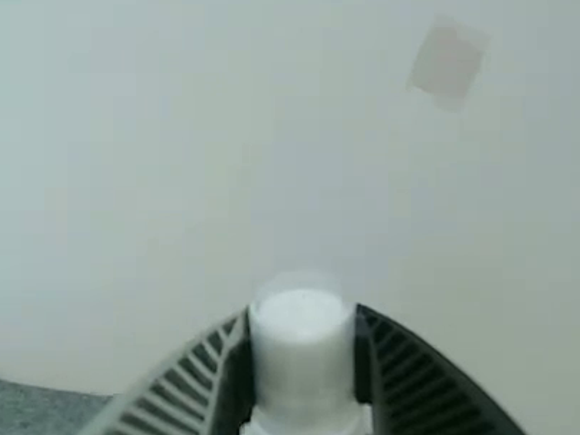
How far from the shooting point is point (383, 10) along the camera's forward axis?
472 mm

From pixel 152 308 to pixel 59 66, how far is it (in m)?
0.201

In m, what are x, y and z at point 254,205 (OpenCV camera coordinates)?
(-0.028, -0.010, 0.519)

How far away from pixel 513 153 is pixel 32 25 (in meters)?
0.376

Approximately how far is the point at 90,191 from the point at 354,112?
0.212 meters

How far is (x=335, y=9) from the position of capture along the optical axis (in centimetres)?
47.0

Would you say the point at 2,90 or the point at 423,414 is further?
the point at 2,90

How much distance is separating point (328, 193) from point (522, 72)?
0.179m

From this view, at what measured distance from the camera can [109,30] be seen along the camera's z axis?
47.5cm

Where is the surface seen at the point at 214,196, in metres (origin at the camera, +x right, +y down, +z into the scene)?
(-0.059, -0.016, 0.515)

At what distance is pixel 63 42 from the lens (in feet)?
1.571

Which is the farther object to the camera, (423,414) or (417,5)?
(417,5)

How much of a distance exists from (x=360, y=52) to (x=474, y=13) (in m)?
0.091

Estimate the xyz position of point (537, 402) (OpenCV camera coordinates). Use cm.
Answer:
(23.6, 17.7, 60.1)

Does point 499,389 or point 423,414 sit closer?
point 423,414

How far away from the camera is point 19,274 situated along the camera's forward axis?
1.745 feet

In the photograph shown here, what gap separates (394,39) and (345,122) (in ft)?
0.235

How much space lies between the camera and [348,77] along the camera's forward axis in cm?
48.4

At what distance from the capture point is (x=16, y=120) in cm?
49.7

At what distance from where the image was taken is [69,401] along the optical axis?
0.500m

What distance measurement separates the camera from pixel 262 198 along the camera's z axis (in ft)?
1.694
